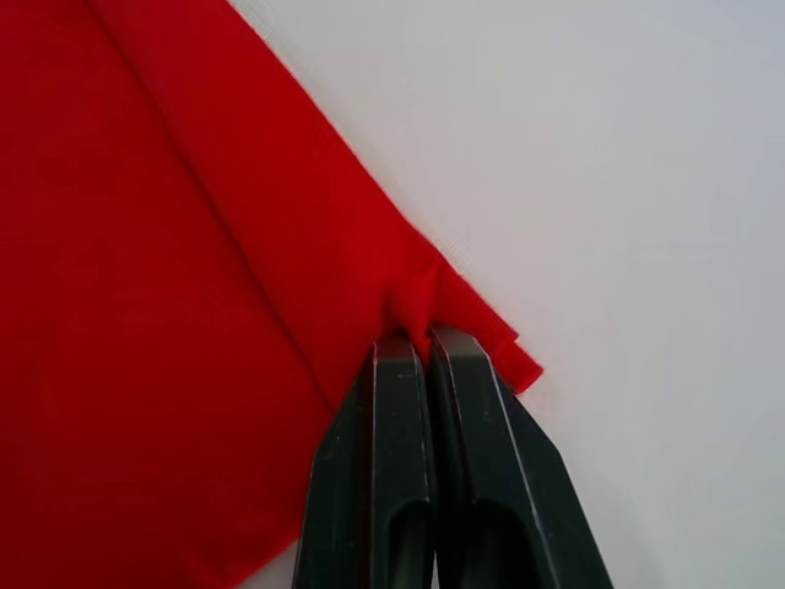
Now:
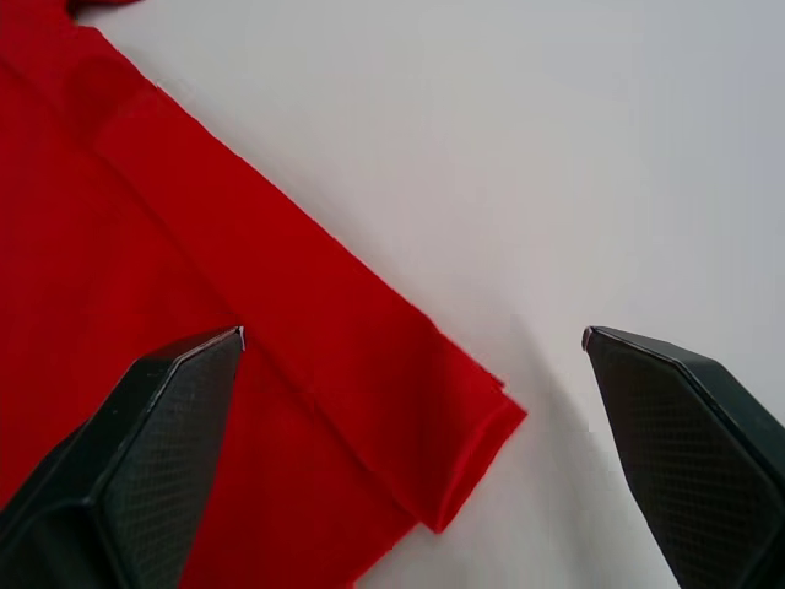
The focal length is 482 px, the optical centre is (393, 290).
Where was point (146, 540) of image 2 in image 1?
on the gripper
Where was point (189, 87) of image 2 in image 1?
out of view
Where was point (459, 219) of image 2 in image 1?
[473, 154]
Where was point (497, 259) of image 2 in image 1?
[508, 203]
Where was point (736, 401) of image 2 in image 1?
on the gripper
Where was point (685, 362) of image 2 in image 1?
on the gripper
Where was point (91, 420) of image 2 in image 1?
on the gripper
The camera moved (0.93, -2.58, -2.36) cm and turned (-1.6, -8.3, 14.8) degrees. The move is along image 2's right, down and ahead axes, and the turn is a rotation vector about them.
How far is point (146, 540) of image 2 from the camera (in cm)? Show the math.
Match in image 1: it moves with the camera, so can't triangulate
Estimated depth ≈ 6.0 cm
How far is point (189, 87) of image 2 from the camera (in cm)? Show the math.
Match in image 1: out of view, so can't triangulate
Estimated depth ≈ 22.3 cm
